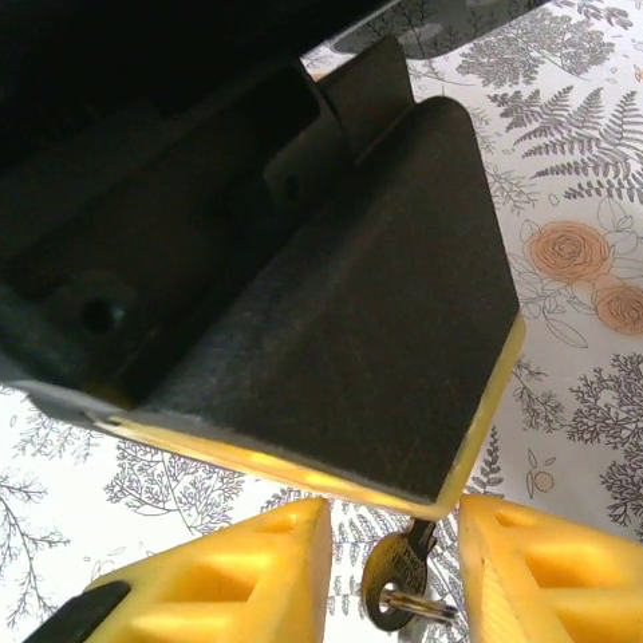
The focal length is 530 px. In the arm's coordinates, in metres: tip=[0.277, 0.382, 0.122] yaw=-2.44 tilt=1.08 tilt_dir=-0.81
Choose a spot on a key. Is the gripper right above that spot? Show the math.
Key: pixel (393, 584)
Going straight down, the gripper lands at: (395, 520)
Error right in the picture ≈ -0.001 m
Error up in the picture ≈ -0.009 m
Picture right, in the arm's axes = (cos(yaw), sin(yaw)) = (cos(-2.44), sin(-2.44)) = (-0.764, -0.645)
Picture up, in the arm's axes = (-sin(yaw), cos(yaw)) = (0.645, -0.764)
Move = error right · picture right + error up · picture up = -0.001 · (-0.764, -0.645) + (-0.009) · (0.645, -0.764) = (-0.005, 0.008) m
New position = tip + move = (0.277, 0.382) + (-0.005, 0.008) = (0.272, 0.390) m
Distance to move = √((-0.005)² + 0.008²) = 0.009 m
Lined up (within 0.02 m)? 0.009 < 0.02, so yes
